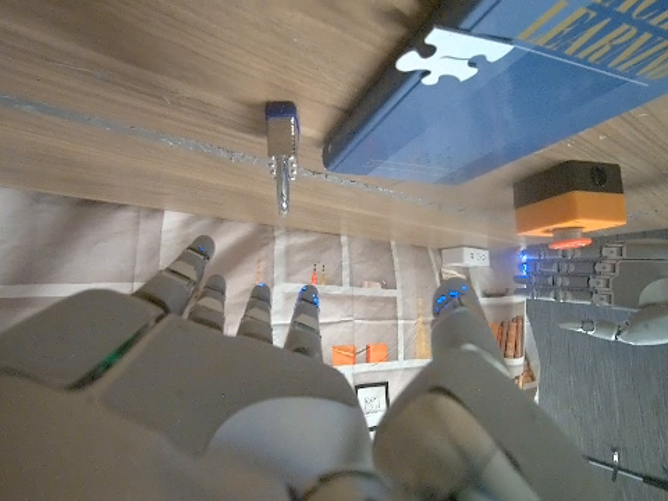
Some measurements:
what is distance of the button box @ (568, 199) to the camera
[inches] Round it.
15 inches from the camera.
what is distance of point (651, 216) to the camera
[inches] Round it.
25 inches from the camera.
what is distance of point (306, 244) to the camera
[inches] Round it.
26 inches from the camera.
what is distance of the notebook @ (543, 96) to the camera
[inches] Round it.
9 inches from the camera.
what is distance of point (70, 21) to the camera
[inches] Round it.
6 inches from the camera.
